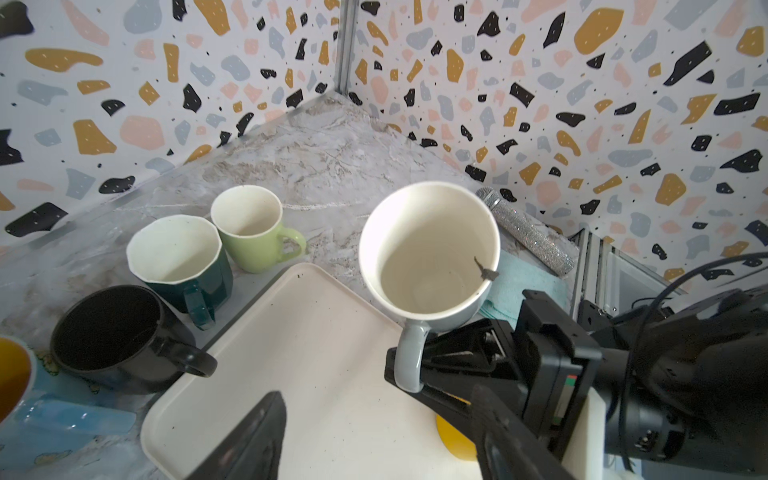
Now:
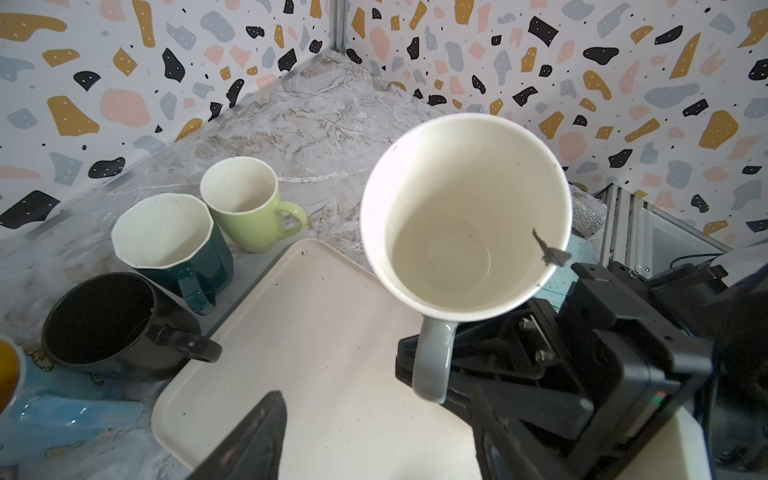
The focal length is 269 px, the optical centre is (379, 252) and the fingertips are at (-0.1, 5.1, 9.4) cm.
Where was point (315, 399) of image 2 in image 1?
[302, 418]
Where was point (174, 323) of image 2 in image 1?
[174, 336]
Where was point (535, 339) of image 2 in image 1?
[493, 347]
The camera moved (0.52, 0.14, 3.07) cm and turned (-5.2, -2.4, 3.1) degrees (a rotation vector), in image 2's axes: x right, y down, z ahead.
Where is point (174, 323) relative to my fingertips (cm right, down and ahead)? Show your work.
Same point in image 1: (174, 336)
Lens distortion: small
With the camera's turn undone = (174, 336) rotated by (5.2, 2.4, -3.1) degrees = (200, 318)
Shift in x = 200 - 174 = 26 px
Pixels from centre = 200 - 379 = -179 px
Depth = (focal length * move right - pixels from centre * move ahead) / shift = (269 * 0.52 - (-179) * 3.07) / 26 = (139.88 - (-549.53)) / 26 = 689.41 / 26 = 26.5 cm
Right of the camera ~ -20.2 cm
Down from the camera ~ 6.5 cm
Offset = (right, down, depth) - fingertips = (-20.2, 6.5, 26.5) - (-0.1, 5.1, 9.4) = (-20.1, 1.4, 17.1) cm
Between the fingers? no
